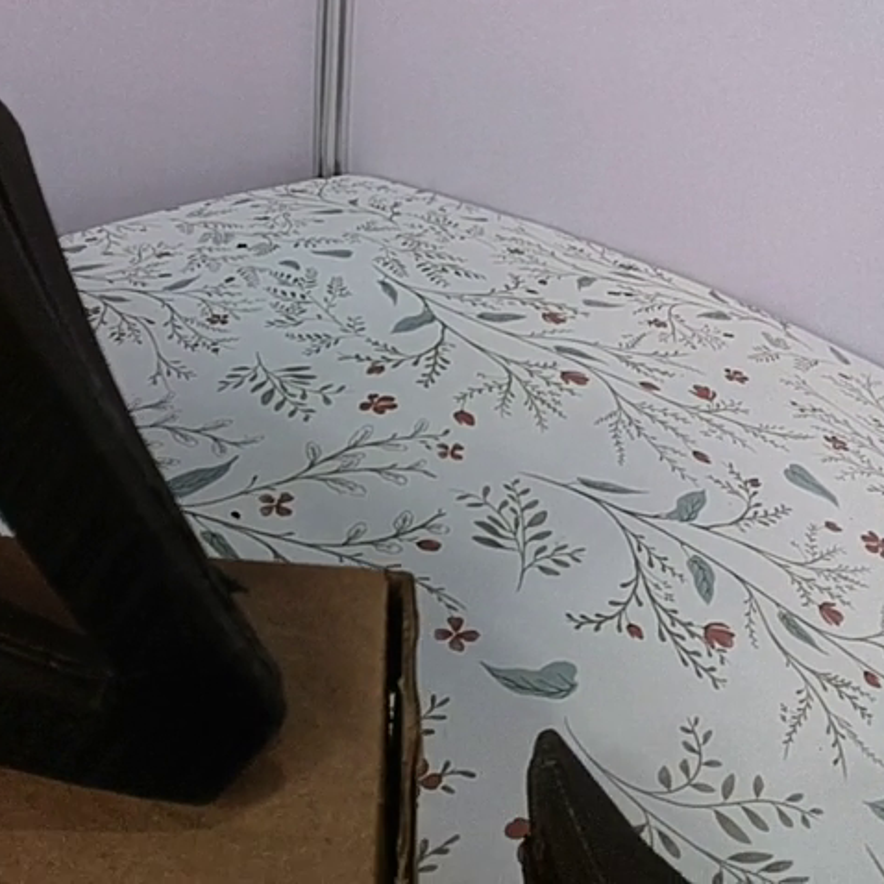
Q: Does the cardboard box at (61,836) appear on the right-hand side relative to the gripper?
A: No
